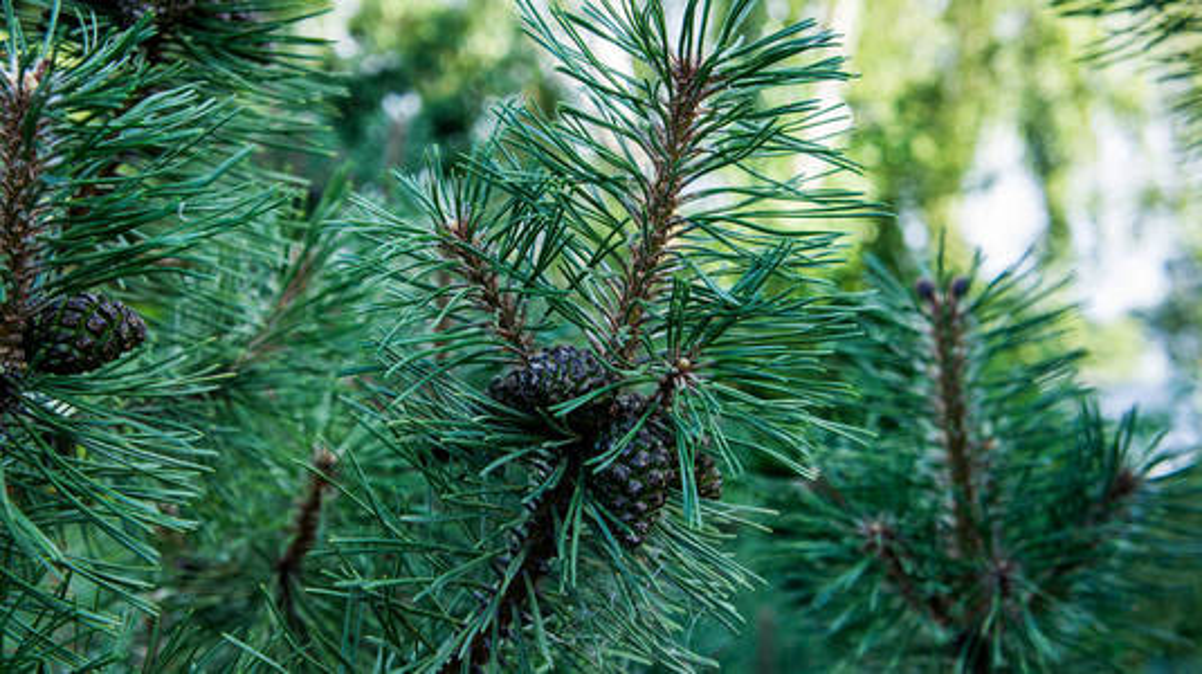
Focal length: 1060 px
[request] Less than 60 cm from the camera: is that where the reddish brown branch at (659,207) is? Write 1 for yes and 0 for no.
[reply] 1
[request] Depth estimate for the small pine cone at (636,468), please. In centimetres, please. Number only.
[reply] 29.5
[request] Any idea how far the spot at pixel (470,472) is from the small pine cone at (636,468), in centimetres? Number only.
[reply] 6.0
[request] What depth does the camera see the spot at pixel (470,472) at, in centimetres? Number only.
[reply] 32.8
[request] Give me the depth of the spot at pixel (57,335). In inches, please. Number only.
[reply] 11.9
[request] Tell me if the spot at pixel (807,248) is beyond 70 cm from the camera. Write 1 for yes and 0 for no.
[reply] 0
